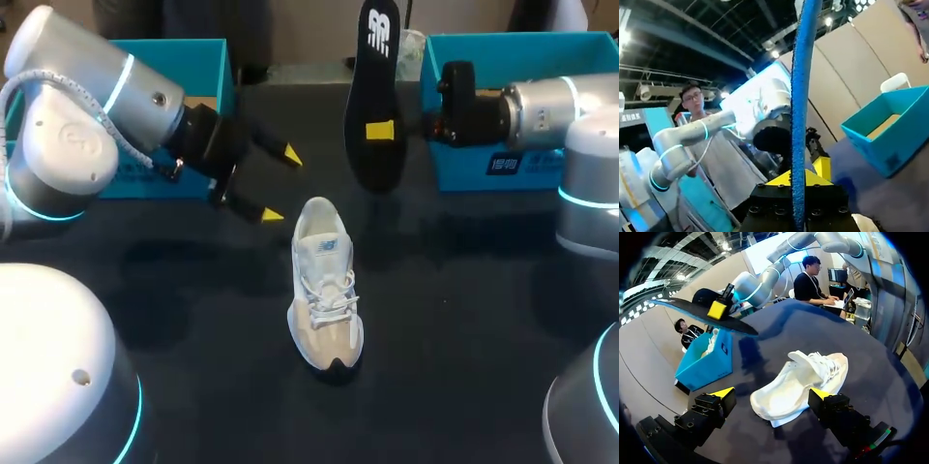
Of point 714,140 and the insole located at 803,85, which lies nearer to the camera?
insole located at 803,85
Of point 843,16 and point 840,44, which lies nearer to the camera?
point 840,44
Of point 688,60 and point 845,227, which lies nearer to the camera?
point 845,227
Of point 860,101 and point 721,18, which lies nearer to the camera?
point 860,101
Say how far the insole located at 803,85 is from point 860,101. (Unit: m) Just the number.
2.38
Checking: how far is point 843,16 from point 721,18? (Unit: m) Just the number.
4.57
